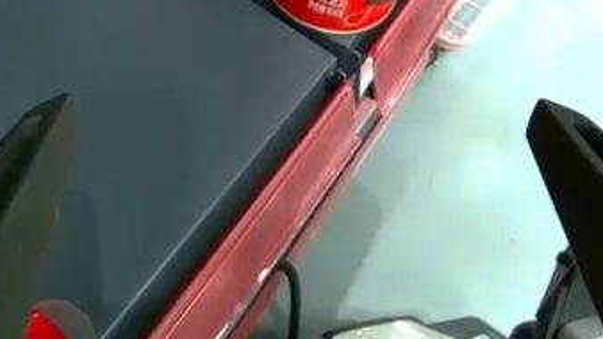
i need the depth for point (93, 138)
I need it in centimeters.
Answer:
~22.4 cm
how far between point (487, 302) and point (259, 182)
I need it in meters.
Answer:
~1.190 m
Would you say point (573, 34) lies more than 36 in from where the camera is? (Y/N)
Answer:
Y
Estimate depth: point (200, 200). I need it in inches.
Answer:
~8.7 in
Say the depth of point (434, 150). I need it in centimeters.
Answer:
~145.2 cm
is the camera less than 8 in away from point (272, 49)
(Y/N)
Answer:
N
